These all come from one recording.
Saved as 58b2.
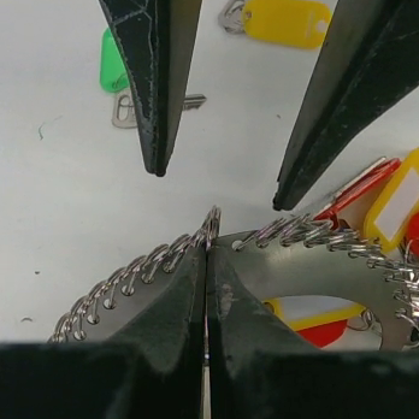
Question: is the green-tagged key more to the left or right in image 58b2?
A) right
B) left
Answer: B

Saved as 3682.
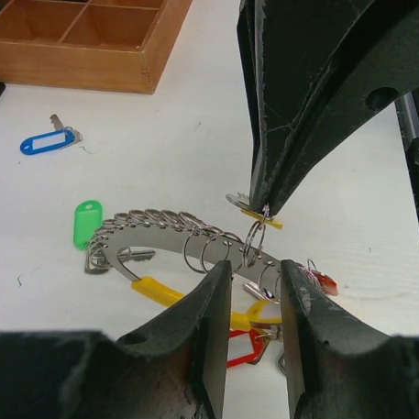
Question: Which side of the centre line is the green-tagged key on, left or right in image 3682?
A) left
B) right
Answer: A

